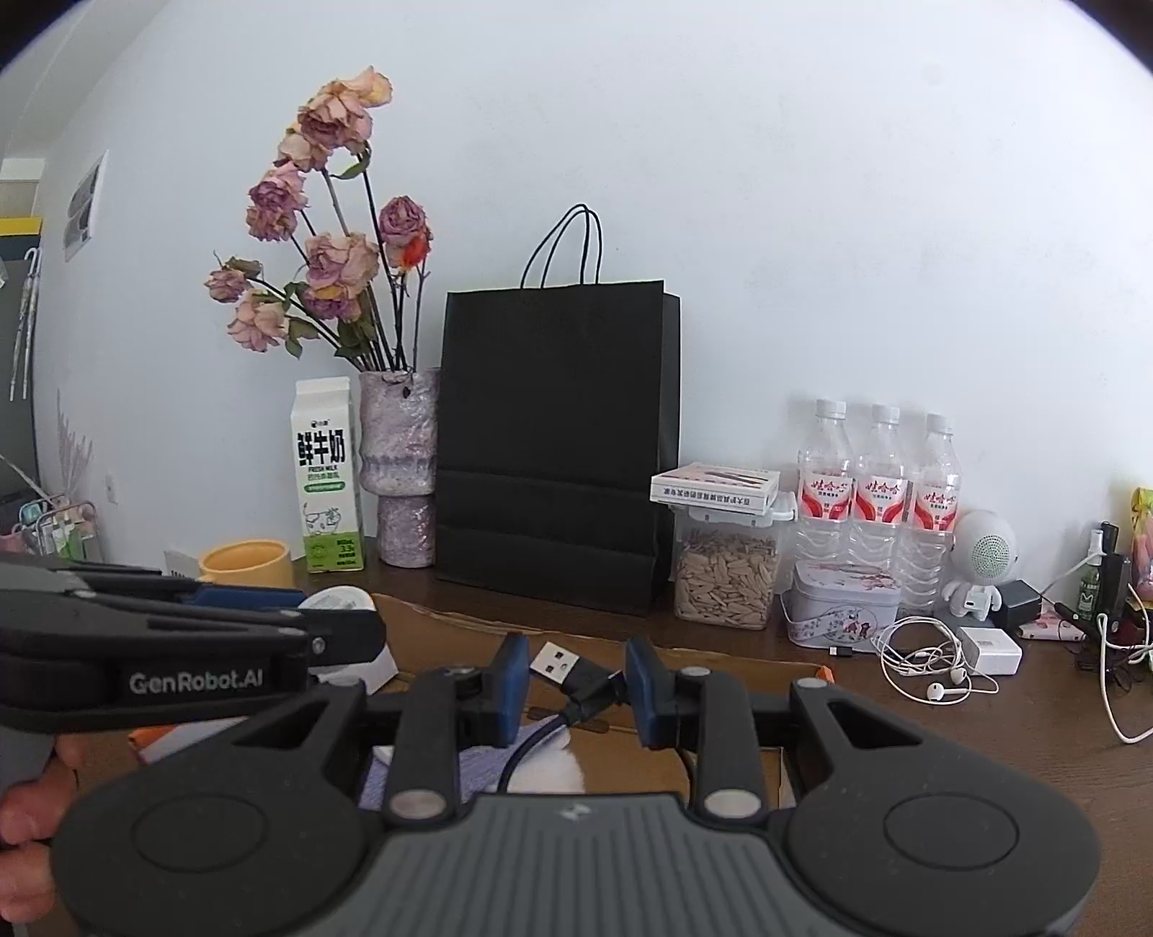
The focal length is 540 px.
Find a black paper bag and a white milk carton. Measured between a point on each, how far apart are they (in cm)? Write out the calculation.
Black paper bag: at (558, 382), depth ≈ 52.1 cm
White milk carton: at (322, 411), depth ≈ 56.5 cm
Offset across the image ≈ 27.8 cm
Depth offset = 56.5 - 52.1 = 4.4 cm
Straight-line distance = √(offset across the image² + depth offset²) = √(27.8² + 4.4²) = 28.1 cm
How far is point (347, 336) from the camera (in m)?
0.575
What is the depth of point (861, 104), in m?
0.420
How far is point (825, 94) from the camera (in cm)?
43.1
